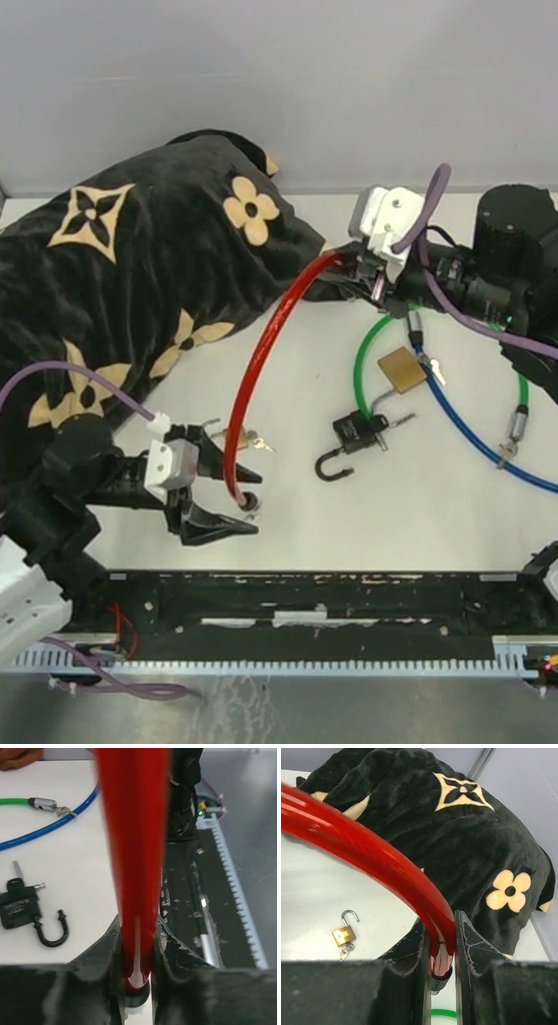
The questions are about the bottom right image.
- From the camera, how far is the spot at x=417, y=948, in cm? A rough figure will do.
= 9
- For the spot at x=285, y=992 and the spot at x=456, y=780, whose distance to the camera is larger?
= spot at x=456, y=780
- How far does the spot at x=541, y=778 lie from the point of view of this shot, in cm? A rough figure will do.
= 65
- How far is the spot at x=381, y=865 from me, looking through this camera, in cm? A rough figure will do.
= 8
- Between the spot at x=289, y=865 and the spot at x=401, y=940, which is nearer the lens?
= spot at x=401, y=940
- Quick check: how far is the spot at x=417, y=948 from the spot at x=381, y=865, in cm? A rough figure will do.
= 3
